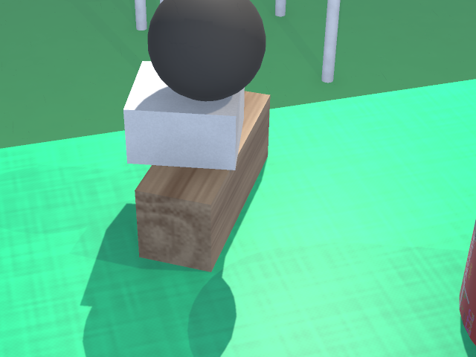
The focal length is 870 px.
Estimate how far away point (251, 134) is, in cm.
35.2
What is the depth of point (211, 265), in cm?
32.6
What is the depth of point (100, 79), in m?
2.045
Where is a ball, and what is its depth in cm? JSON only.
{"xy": [206, 46], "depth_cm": 29.4}
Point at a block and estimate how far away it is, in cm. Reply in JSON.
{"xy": [180, 126], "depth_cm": 31.8}
